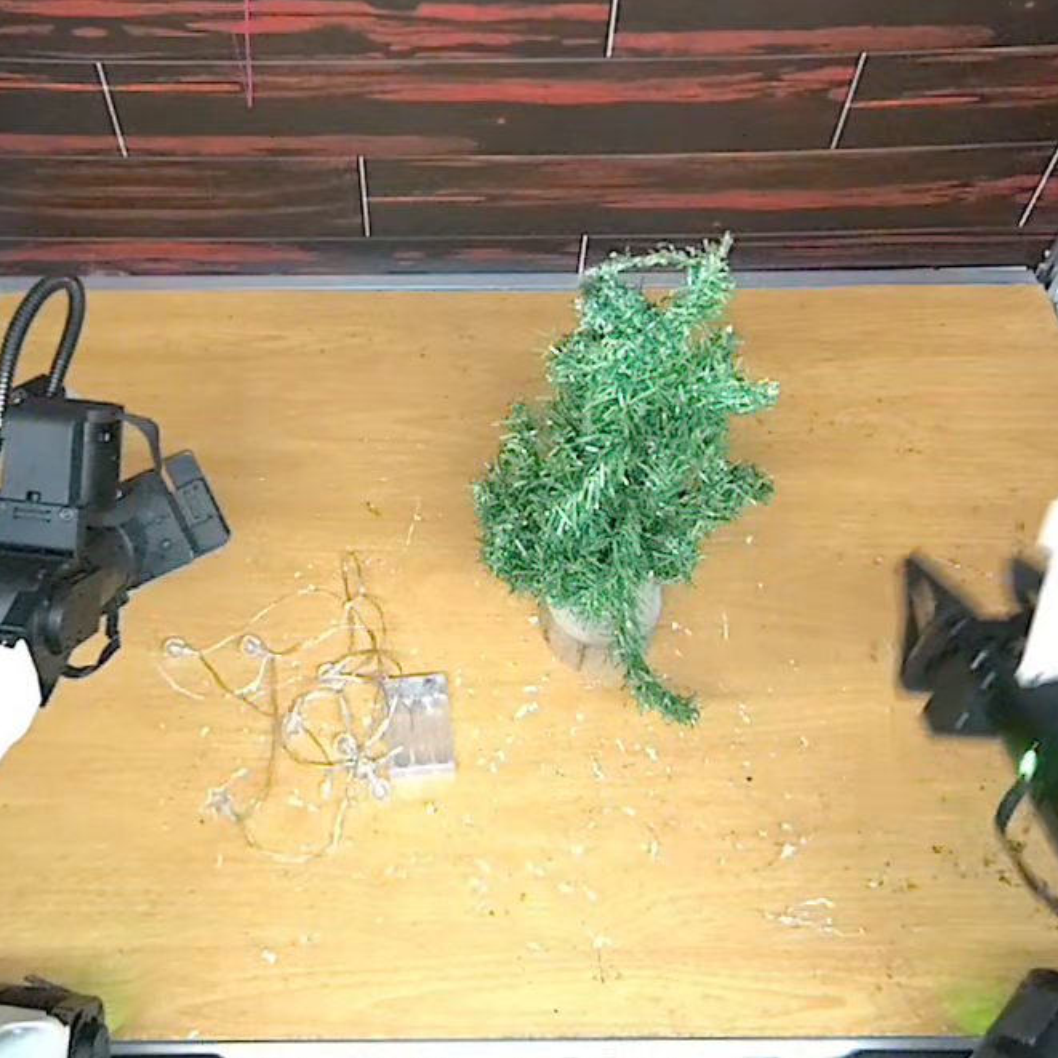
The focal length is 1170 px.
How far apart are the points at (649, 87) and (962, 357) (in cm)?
42.5
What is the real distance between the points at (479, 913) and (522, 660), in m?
0.20
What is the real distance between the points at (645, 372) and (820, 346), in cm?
54.6
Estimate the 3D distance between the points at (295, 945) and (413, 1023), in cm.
9.7
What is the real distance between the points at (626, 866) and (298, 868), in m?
0.24
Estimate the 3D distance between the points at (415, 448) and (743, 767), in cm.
39.6
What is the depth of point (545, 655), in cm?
95.8
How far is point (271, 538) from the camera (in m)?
1.04
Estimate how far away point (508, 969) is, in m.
0.81
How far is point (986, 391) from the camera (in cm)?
113.6
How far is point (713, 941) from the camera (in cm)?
82.5
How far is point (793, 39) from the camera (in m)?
1.01
